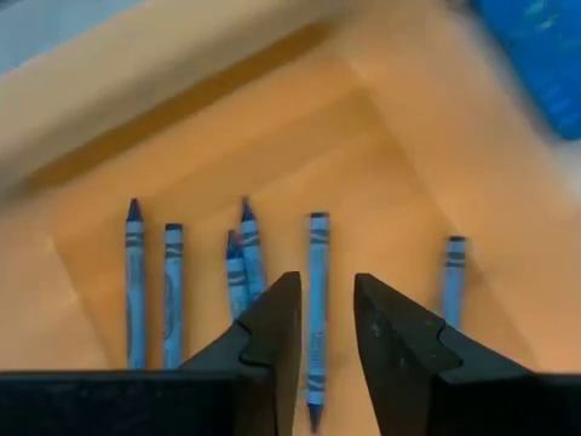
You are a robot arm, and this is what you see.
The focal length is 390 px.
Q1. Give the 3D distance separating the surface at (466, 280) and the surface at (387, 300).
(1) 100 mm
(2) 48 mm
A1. (1) 100 mm

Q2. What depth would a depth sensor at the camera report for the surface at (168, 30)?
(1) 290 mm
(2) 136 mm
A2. (2) 136 mm

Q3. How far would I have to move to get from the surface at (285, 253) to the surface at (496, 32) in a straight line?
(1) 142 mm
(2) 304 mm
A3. (1) 142 mm

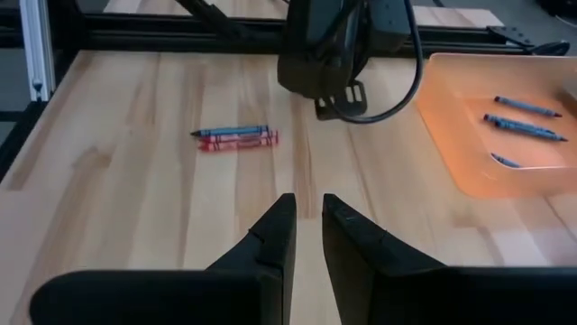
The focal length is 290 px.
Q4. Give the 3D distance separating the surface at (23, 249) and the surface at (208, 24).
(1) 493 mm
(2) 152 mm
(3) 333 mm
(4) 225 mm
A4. (3) 333 mm

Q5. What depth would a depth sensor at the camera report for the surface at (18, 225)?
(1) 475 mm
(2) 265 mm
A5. (2) 265 mm

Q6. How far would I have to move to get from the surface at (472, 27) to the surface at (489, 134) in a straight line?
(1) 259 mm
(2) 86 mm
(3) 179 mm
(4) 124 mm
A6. (1) 259 mm

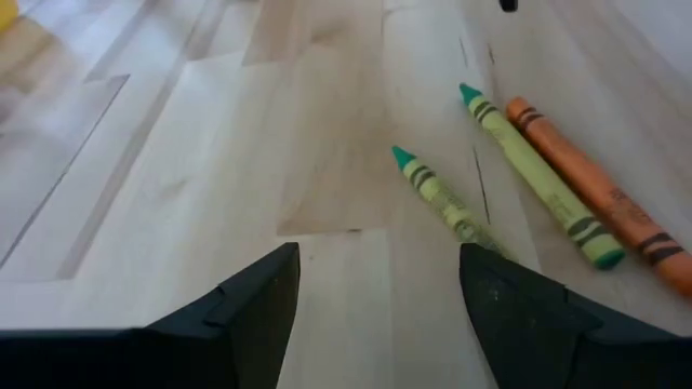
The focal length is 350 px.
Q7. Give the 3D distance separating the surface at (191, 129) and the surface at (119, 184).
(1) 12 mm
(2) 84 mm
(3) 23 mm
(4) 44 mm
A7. (4) 44 mm

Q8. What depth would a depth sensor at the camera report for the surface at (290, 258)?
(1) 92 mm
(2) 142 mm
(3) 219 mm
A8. (1) 92 mm

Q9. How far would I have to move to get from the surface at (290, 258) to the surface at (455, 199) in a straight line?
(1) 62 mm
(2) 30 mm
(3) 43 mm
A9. (1) 62 mm

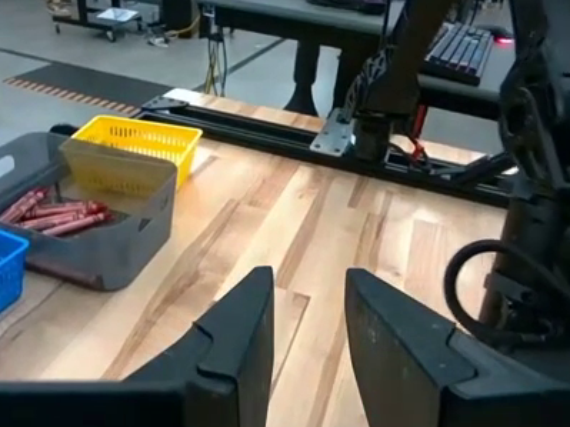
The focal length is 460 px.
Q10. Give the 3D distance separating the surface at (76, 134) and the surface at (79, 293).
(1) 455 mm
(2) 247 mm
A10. (2) 247 mm

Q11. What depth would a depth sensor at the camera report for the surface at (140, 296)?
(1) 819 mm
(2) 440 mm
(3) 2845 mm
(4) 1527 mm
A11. (2) 440 mm

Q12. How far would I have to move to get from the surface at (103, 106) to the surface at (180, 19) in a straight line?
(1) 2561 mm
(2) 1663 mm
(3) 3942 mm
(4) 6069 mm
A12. (2) 1663 mm

